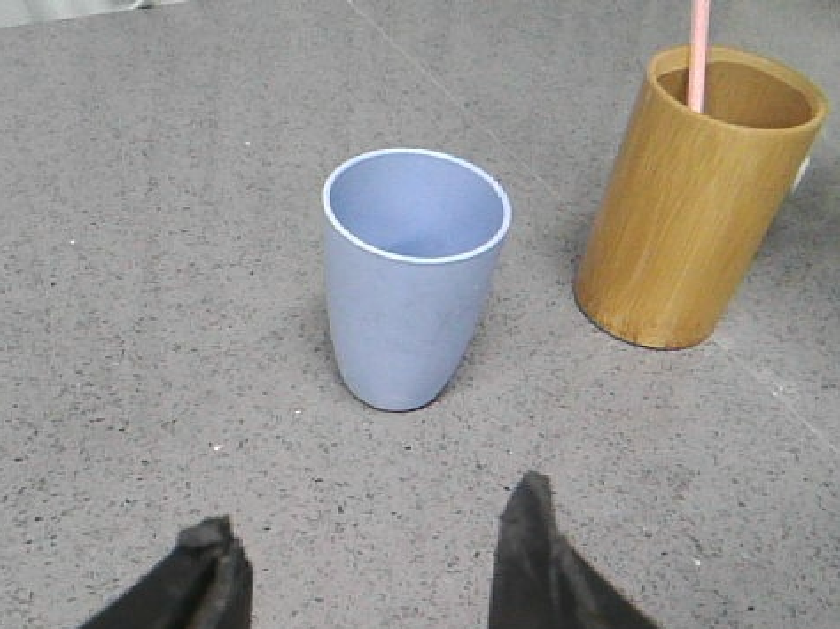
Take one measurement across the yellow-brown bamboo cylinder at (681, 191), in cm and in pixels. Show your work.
Physical size ≈ 7.8 cm
Endpoints: (617, 159), (765, 233)
Size in the image = √((765 - 617)² + (233 - 159)²) = 165 px
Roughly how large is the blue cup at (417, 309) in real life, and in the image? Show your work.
Physical size ≈ 11.8 cm
Endpoints: (417, 149), (417, 406)
Size in the image = 406 - 149 = 257 px
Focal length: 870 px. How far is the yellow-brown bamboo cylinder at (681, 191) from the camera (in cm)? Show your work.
Distance from the camera = focal length × physical size / size in the image = 870 × 7.8 / 165 = 41.1 cm
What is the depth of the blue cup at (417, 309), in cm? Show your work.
Distance from the camera = focal length × physical size / size in the image = 870 × 11.8 / 257 = 39.9 cm
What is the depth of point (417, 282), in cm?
34.3
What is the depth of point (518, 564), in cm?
11.5
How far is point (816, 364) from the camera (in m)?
0.47
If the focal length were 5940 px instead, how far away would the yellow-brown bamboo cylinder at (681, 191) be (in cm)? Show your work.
Distance from the camera = focal length × physical size / size in the image = 5940 × 7.8 / 165 = 280.8 cm
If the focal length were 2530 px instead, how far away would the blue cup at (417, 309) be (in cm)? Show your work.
Distance from the camera = focal length × physical size / size in the image = 2530 × 11.8 / 257 = 116.2 cm
